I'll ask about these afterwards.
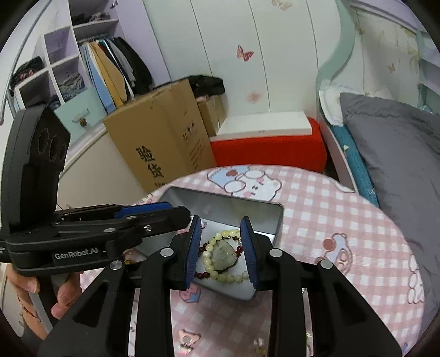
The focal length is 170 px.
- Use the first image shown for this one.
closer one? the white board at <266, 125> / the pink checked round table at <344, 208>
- It's the pink checked round table.
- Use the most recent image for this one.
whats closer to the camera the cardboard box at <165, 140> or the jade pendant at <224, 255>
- Going with the jade pendant.
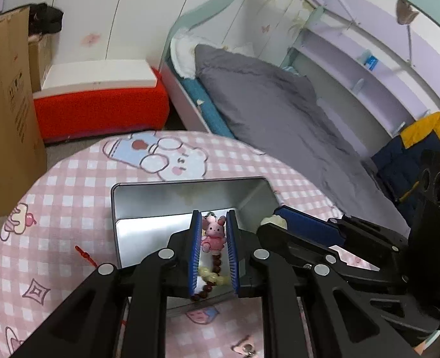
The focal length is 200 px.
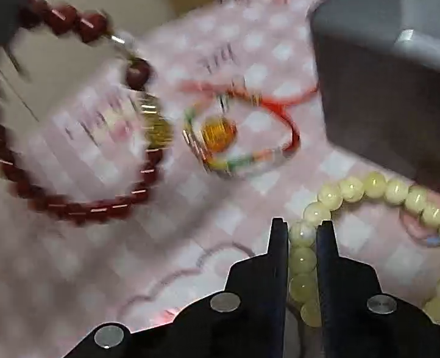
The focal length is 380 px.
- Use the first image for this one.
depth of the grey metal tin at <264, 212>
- 16.9 cm.
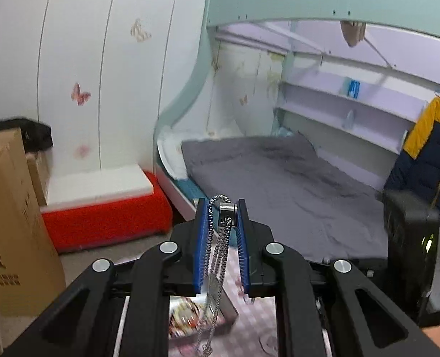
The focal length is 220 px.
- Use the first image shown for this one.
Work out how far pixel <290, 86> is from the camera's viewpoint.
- Estimated at 103.0 cm.
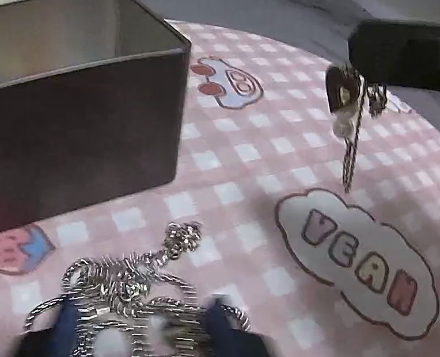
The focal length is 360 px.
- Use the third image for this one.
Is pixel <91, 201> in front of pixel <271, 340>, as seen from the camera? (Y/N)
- N.
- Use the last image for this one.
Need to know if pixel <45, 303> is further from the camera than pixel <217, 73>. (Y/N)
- N.
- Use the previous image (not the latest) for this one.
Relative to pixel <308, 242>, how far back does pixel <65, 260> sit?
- Something like 19.9 cm.
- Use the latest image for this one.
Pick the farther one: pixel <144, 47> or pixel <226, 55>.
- Pixel <226, 55> is further away.
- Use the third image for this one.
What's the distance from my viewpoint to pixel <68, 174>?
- Looks like 21.1 cm.
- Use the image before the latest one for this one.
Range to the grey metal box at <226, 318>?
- Roughly 27.5 cm from the viewpoint.
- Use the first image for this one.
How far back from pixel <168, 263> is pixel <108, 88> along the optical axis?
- 72.0 cm, approximately.
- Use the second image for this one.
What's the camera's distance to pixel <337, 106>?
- Close to 136.4 cm.
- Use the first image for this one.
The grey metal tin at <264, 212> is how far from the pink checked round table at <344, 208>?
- Roughly 12.8 cm.
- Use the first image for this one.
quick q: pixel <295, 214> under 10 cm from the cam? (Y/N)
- N.
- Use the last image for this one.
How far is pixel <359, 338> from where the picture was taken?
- It's about 12.7 cm away.
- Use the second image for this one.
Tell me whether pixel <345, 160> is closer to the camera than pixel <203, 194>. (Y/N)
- N.
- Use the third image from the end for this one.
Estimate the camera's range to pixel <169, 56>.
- I'd say 24.2 cm.
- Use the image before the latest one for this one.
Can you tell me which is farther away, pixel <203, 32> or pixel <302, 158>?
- pixel <302, 158>
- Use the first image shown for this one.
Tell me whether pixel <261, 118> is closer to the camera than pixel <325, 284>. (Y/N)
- N.
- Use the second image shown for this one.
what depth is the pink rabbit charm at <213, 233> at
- Looks like 12.6 cm.
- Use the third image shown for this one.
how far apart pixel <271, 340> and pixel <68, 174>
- Roughly 17.2 cm in a straight line.
